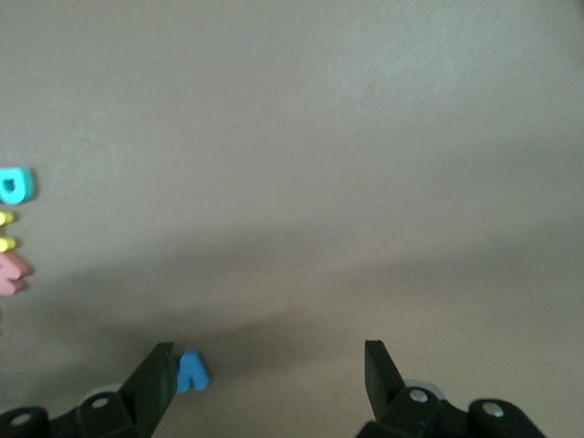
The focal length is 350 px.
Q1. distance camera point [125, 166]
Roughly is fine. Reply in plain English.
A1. I'd estimate 26 centimetres.

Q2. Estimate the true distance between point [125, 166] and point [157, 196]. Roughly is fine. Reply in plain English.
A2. It comes to 3 centimetres.

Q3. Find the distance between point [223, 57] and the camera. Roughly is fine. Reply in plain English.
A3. Depth: 24 centimetres.

